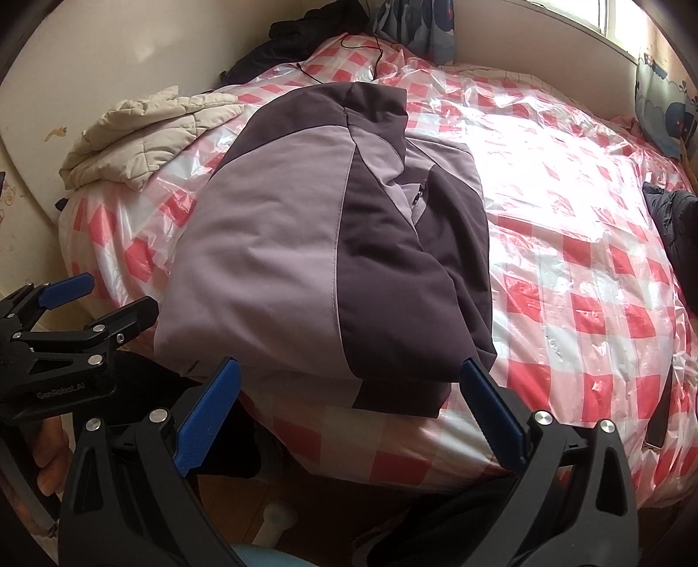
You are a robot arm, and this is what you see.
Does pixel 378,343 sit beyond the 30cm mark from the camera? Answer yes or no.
No
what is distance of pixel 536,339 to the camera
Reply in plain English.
25.2cm or so.
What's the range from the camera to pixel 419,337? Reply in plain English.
Looks like 15.3cm.
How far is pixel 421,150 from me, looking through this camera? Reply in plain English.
About 29.6cm from the camera.
